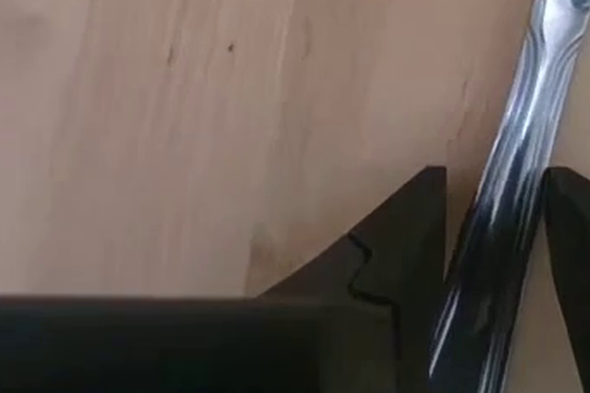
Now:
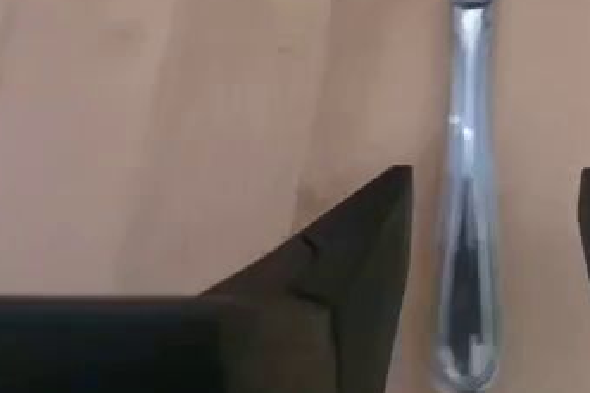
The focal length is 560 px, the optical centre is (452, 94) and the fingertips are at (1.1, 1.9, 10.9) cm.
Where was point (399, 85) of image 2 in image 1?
[400, 82]
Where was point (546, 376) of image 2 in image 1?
out of view
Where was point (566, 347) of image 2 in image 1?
out of view
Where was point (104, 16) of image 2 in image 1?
out of view
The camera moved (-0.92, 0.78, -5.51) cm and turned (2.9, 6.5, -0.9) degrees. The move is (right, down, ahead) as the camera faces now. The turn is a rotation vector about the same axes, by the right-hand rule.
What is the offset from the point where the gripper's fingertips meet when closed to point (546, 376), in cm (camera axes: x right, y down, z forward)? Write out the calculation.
Same point in image 1: out of view, so can't triangulate
Depth by eye ~ 15.5 cm
Right of the camera = (x - centre x) * depth / focal length = (546 - 452) * 15.5 / 560 = 2.6 cm
Down from the camera = (y - centre y) * depth / focal length = (376 - 94) * 15.5 / 560 = 7.8 cm
From the fingertips = (right, down, depth) - fingertips = (2.6, 7.8, 15.5) - (1.1, 1.9, 10.9) = (1.5, 5.9, 4.6) cm
Between the fingers? no
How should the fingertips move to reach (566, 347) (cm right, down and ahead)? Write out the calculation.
Same point in image 1: out of view, so can't triangulate
Depth by eye ~ 15.7 cm
Right of the camera = (x - centre x) * depth / focal length = (566 - 452) * 15.7 / 560 = 3.2 cm
Down from the camera = (y - centre y) * depth / focal length = (347 - 94) * 15.7 / 560 = 7.1 cm
From the fingertips = (right, down, depth) - fingertips = (3.2, 7.1, 15.7) - (1.1, 1.9, 10.9) = (2.1, 5.2, 4.8) cm
Between the fingers? no
